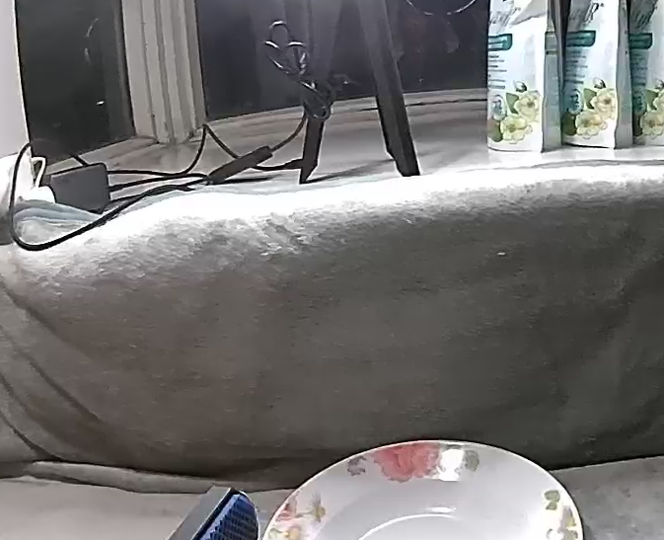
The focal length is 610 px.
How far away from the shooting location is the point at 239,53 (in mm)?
1154

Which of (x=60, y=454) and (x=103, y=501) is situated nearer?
(x=103, y=501)

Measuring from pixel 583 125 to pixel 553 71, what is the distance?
0.186 ft

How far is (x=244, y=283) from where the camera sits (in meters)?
0.363

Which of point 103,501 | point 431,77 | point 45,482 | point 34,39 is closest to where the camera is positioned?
point 103,501

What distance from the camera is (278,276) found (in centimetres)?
35.8

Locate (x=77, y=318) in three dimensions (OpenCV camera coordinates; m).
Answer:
(-0.180, 0.029, 0.398)

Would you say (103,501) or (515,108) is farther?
(515,108)

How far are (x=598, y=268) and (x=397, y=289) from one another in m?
0.118

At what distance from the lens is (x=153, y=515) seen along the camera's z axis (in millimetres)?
408

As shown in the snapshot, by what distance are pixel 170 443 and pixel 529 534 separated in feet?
0.849

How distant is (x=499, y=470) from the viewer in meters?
0.348

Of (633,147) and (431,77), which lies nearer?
(633,147)

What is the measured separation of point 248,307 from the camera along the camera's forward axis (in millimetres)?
366

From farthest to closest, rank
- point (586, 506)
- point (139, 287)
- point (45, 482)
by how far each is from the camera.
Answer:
1. point (45, 482)
2. point (139, 287)
3. point (586, 506)

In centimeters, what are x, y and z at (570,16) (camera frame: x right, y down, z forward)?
(19.3, -22.6, 46.7)

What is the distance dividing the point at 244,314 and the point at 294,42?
19.0cm

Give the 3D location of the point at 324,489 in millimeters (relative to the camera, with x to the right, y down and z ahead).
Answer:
(-9, 135, 365)

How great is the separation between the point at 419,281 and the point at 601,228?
0.358 ft

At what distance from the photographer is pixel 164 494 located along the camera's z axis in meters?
0.431

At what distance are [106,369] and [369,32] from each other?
300 mm

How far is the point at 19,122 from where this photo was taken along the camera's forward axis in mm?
719

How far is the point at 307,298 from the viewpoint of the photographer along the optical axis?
35.9 centimetres
